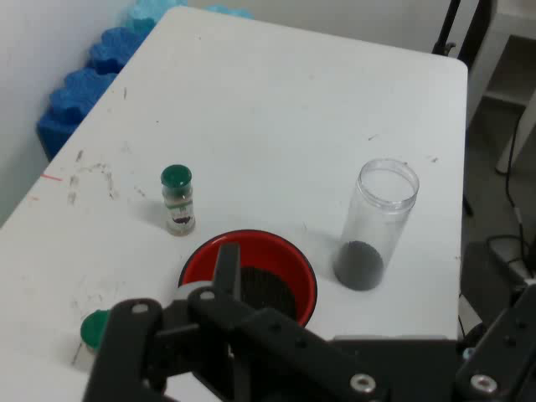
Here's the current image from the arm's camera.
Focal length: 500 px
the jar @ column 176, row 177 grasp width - 3 cm.
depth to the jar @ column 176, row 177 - 60 cm.
